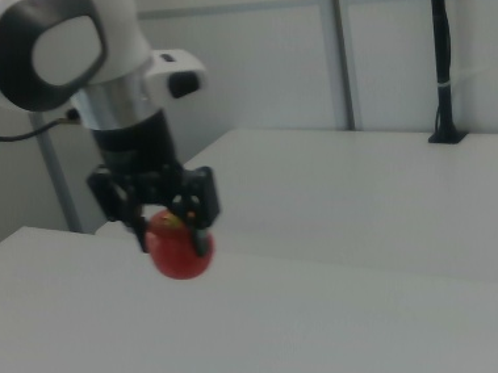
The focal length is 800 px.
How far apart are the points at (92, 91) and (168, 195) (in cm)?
13.9
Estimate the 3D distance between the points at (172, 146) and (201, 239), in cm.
10.9
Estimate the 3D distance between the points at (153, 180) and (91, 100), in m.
0.114
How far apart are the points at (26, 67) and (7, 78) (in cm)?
1.8
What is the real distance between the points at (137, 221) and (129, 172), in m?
0.102
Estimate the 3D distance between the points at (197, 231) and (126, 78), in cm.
19.0
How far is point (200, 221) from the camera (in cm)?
84.5
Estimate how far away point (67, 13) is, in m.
0.645
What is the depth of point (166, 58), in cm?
77.2
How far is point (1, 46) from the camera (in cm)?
62.2
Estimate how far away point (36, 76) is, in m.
0.637
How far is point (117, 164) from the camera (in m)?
0.789
